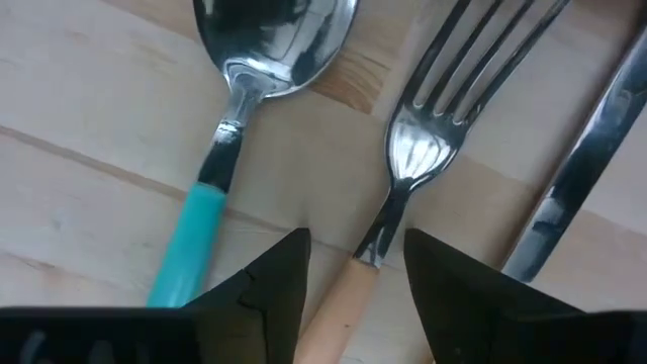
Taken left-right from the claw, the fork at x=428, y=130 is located 2 cm to the right.
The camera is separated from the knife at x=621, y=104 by 9 cm.
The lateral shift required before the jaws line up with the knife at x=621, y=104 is 7 cm to the right.
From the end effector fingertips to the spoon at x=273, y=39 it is 7 cm.
